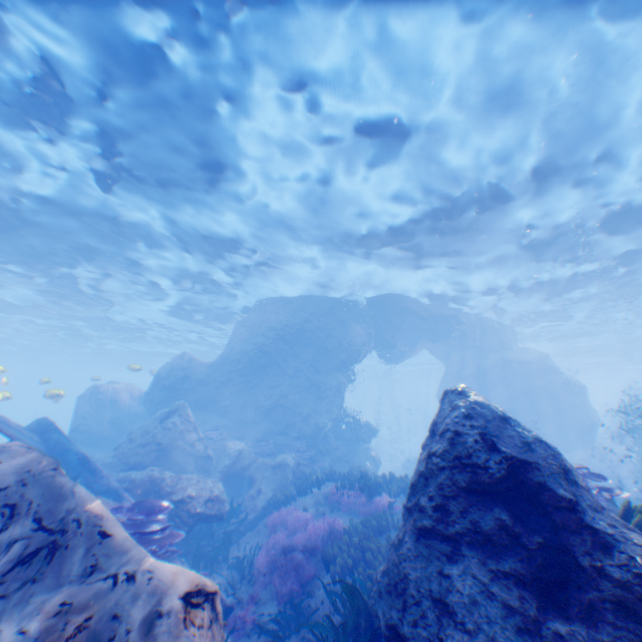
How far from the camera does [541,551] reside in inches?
142

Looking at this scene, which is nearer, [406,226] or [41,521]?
[41,521]

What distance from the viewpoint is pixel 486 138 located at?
1003 cm

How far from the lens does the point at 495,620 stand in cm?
325

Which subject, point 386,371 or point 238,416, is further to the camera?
point 386,371

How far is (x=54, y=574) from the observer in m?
3.54

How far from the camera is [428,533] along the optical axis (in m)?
4.25

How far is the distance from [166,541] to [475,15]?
43.8ft

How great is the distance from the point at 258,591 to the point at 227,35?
1437 centimetres

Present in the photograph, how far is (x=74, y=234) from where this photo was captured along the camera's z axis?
15.6 meters

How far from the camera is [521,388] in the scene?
23.7m

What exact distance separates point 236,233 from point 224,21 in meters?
8.59

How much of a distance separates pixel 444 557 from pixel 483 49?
1038 centimetres

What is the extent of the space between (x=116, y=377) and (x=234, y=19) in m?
72.0

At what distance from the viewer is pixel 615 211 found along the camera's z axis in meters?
13.2

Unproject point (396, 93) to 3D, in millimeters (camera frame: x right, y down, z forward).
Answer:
(2059, -6177, 8727)

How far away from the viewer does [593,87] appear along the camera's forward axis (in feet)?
27.8

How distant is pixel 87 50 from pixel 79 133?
306cm

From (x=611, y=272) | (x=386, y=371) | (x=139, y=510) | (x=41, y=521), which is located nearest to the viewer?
(x=41, y=521)

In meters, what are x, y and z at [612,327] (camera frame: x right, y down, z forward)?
(25.19, 0.56, 27.75)

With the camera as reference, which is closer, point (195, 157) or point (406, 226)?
point (195, 157)

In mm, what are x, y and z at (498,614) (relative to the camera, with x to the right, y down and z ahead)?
(1816, 3010, 3293)

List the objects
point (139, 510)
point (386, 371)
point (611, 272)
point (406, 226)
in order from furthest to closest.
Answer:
1. point (386, 371)
2. point (611, 272)
3. point (406, 226)
4. point (139, 510)
